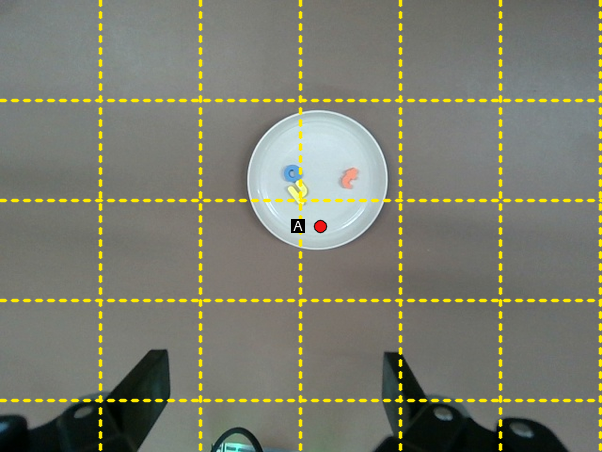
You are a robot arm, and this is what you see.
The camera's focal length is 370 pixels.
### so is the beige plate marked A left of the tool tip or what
No.

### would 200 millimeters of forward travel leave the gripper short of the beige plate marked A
Yes.

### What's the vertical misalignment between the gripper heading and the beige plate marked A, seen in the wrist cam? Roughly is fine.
Up by 16 millimeters.

